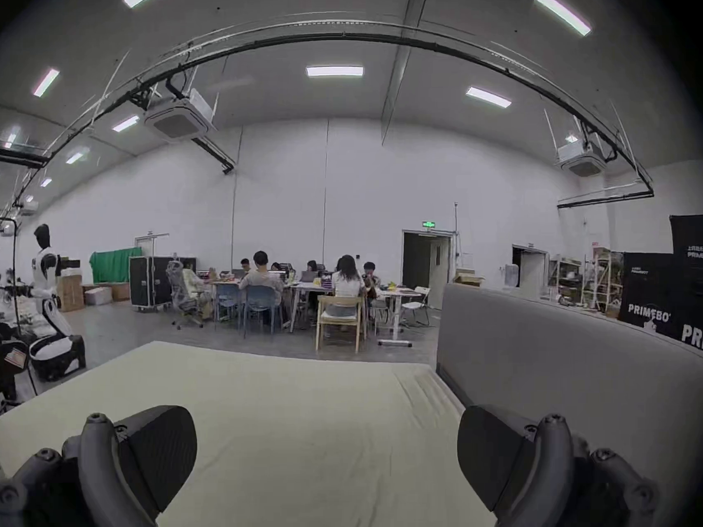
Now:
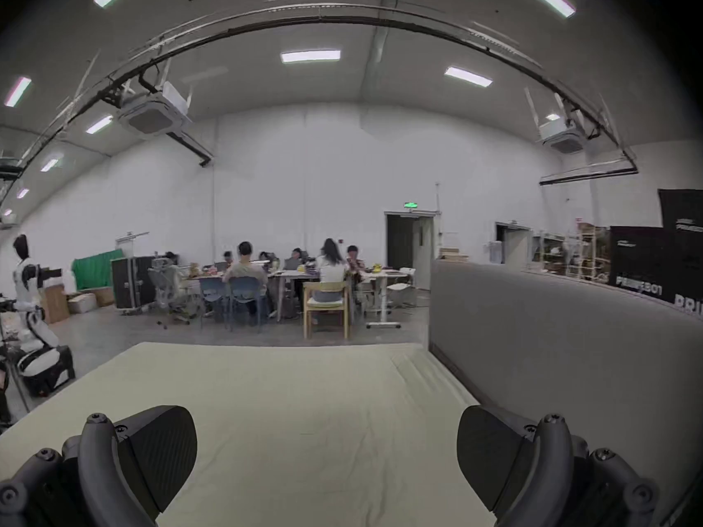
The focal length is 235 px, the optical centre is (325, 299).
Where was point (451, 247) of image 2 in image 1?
[467, 268]
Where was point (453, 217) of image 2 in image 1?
[470, 238]
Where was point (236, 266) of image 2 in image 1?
[253, 274]
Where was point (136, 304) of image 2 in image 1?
[152, 302]
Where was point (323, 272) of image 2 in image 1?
[337, 287]
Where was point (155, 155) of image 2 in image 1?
[179, 159]
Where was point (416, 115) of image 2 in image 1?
[437, 133]
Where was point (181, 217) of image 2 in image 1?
[202, 222]
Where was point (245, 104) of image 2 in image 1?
[270, 115]
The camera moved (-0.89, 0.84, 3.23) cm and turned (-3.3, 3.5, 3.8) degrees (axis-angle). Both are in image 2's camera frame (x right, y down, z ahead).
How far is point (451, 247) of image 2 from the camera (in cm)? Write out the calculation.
Match in image 1: (467, 268)
Lens distortion: too large to triangulate
Estimated depth ≈ 602.4 cm
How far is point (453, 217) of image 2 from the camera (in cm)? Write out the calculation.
Match in image 1: (470, 238)
Lens distortion: too large to triangulate
Estimated depth ≈ 584.1 cm
